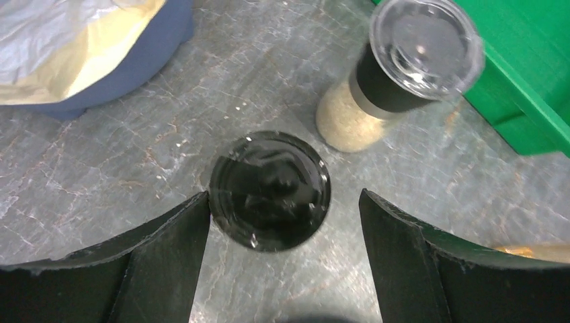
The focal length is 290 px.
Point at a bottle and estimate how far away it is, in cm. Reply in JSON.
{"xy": [420, 64], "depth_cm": 14.2}
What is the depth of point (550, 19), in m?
0.334
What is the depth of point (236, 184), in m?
0.140
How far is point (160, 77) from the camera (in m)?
0.258
